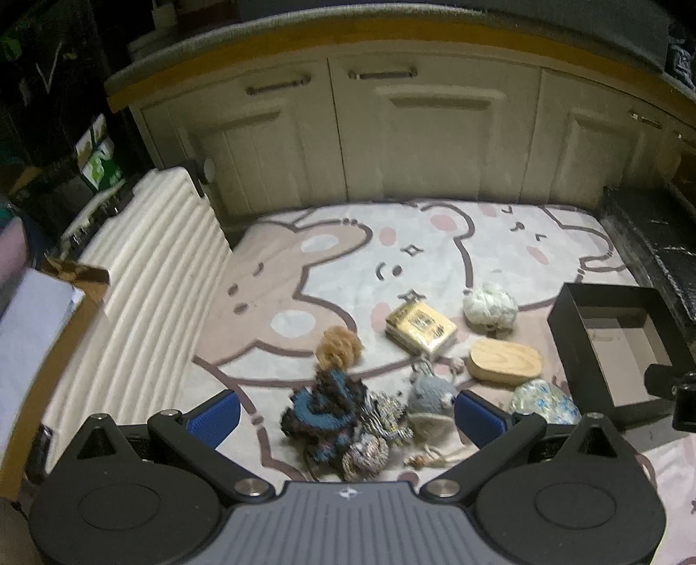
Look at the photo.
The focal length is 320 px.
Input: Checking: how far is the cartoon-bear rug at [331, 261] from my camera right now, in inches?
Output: approximately 18.3 in
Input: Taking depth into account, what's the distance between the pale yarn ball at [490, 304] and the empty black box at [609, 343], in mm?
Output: approximately 176 mm
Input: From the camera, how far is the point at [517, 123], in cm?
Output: approximately 42.5 cm
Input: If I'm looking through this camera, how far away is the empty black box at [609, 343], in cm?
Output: approximately 30.9 cm
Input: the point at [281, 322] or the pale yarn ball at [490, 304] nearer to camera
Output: the pale yarn ball at [490, 304]
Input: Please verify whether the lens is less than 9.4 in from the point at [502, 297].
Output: no
